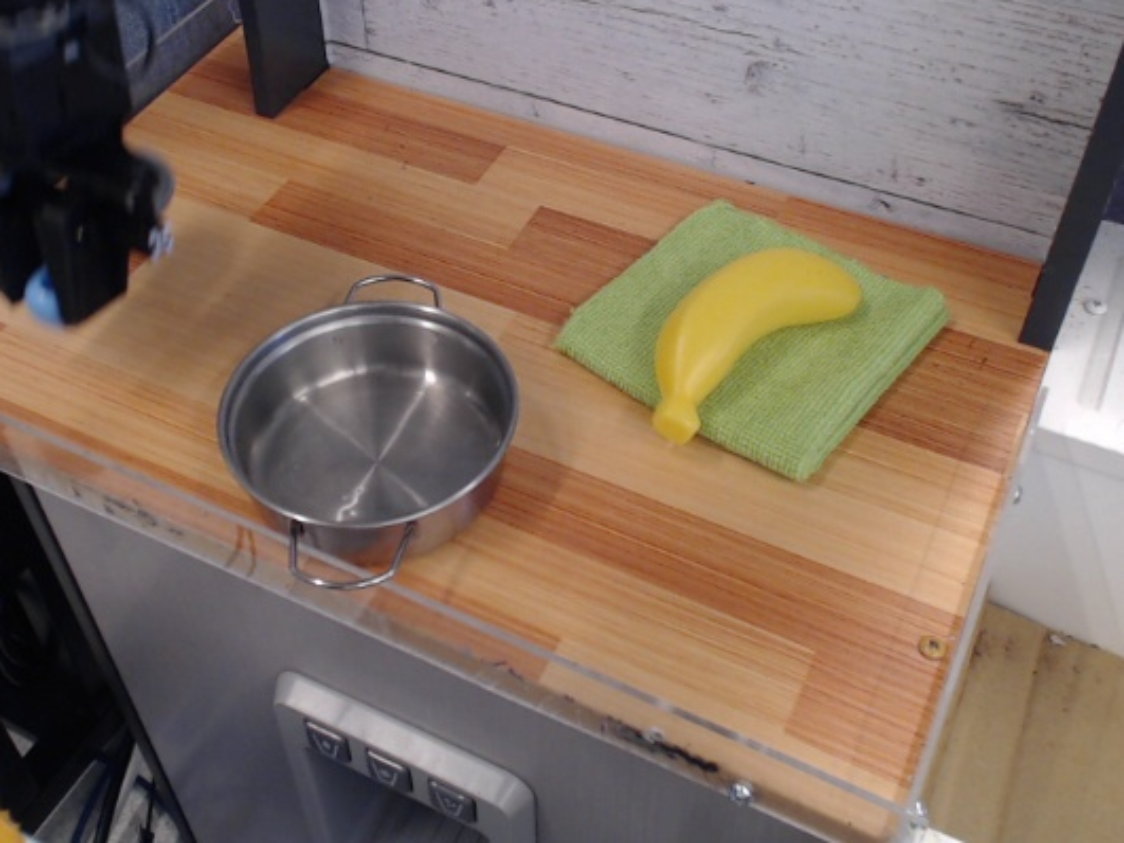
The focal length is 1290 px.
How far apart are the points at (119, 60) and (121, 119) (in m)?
0.02
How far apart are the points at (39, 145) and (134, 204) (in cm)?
3.5
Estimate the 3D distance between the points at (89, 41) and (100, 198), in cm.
5.0
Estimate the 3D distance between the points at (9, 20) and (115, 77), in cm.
4.8
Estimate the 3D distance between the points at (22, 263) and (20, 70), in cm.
8.9
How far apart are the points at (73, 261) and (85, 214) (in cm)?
1.7
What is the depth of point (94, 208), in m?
0.42
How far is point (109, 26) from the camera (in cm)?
41.7
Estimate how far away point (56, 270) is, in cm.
42.9
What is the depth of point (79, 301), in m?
0.43
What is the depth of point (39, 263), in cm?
46.3
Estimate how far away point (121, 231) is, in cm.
41.6
